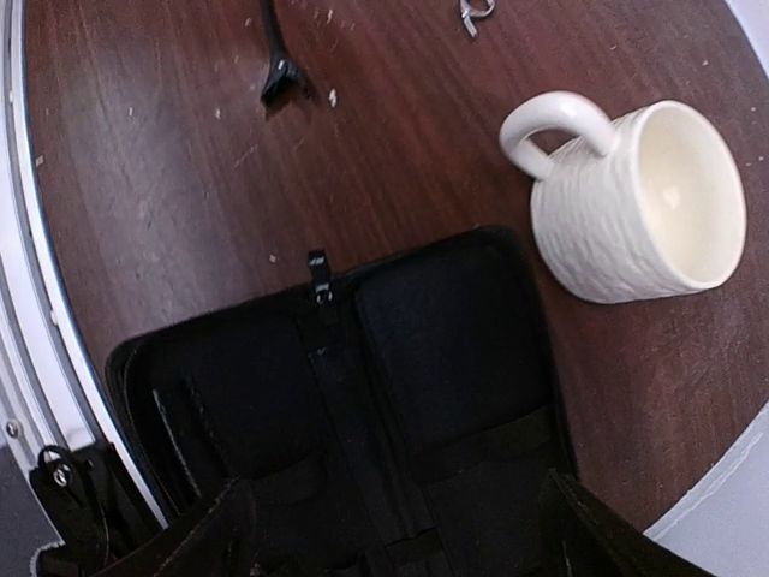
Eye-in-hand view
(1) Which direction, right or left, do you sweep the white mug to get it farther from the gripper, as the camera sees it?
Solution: Right
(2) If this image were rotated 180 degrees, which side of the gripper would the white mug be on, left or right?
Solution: Left
